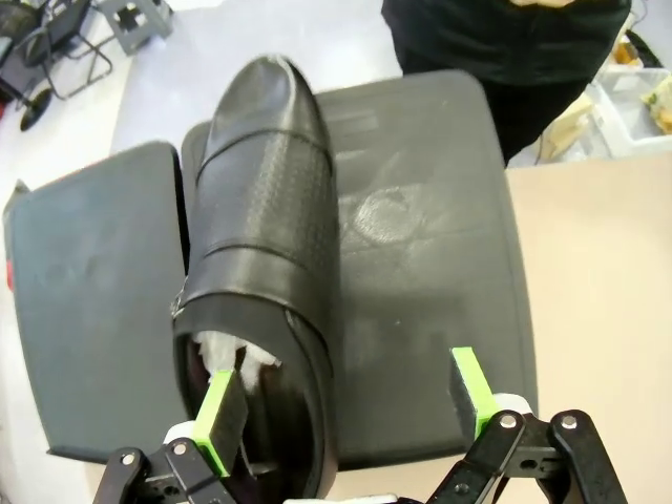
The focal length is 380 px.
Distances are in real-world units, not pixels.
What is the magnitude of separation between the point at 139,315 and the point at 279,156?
162 millimetres

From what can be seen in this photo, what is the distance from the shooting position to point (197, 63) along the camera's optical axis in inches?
66.75

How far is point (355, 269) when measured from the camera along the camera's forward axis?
0.237m

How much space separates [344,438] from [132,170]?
24.5cm

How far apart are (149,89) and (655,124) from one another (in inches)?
97.72

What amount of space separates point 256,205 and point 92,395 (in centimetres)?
23.2

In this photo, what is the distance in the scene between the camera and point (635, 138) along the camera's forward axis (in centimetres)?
117.3

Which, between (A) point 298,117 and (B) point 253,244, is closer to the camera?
(B) point 253,244

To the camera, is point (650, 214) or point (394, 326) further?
point (650, 214)

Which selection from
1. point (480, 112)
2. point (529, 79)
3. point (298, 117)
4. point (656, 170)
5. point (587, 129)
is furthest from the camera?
point (587, 129)

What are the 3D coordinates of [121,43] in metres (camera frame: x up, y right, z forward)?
(1.290, -1.305, 1.771)

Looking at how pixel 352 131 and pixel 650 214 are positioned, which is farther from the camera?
pixel 650 214

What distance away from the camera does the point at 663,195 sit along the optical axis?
0.296 meters

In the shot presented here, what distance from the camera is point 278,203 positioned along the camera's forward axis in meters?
0.175

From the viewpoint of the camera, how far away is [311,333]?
0.518 feet

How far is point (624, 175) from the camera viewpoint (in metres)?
0.310

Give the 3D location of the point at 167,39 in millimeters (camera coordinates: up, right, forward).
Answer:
(1279, -1000, 1818)

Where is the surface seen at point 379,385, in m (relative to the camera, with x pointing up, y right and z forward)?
(-0.081, 0.026, 0.234)

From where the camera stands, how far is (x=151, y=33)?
1.827m

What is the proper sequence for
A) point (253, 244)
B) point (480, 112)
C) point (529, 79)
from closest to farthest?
point (253, 244)
point (480, 112)
point (529, 79)

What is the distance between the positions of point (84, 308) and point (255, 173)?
198 mm

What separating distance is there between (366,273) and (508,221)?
0.317ft

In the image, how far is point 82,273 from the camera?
0.259 meters
